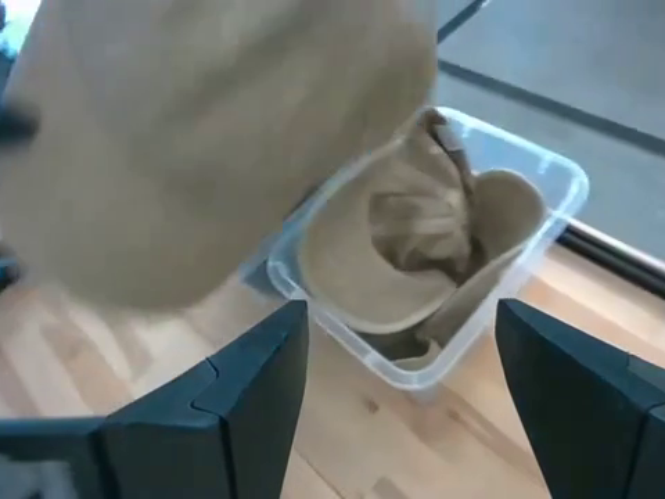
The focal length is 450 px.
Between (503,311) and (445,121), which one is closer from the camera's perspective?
(503,311)

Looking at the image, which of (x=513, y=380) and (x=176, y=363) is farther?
(x=176, y=363)

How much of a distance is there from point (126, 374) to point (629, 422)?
0.59 meters

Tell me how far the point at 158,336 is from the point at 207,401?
0.56 m

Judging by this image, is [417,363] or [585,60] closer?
[417,363]

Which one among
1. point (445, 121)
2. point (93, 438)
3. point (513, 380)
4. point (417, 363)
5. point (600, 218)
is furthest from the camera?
point (600, 218)

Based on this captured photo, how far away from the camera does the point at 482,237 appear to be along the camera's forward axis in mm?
435

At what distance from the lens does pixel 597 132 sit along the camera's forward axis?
160.9 centimetres

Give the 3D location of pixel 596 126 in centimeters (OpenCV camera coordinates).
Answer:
(100.6, -46.8, 162.3)

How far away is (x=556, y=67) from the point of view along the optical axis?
1.85 m

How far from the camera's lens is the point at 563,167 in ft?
1.28

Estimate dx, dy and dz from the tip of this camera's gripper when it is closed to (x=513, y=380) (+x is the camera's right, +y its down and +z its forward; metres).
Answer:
(0.019, 0.009, -0.015)

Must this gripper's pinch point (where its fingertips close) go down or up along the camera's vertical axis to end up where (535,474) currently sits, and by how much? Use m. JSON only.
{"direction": "down", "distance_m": 0.187}

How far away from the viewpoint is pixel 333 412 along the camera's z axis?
0.47m

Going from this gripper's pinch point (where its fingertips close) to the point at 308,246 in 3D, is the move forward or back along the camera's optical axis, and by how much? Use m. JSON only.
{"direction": "forward", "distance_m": 0.277}

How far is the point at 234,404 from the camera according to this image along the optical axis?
0.06m

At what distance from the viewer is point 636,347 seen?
0.42m

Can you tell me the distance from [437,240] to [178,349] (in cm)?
34.0

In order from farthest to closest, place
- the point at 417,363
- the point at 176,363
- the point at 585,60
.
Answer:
the point at 585,60 > the point at 176,363 > the point at 417,363

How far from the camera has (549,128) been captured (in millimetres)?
1673

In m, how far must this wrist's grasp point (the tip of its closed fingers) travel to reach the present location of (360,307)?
0.28

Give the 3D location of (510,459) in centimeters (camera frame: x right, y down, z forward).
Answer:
(16.7, 19.7, 40.5)

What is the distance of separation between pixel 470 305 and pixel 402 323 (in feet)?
0.20

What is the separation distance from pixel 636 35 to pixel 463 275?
2.08 metres

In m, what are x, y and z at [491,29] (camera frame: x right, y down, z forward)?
(0.759, -1.049, 2.079)

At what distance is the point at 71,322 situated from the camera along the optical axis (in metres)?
0.62
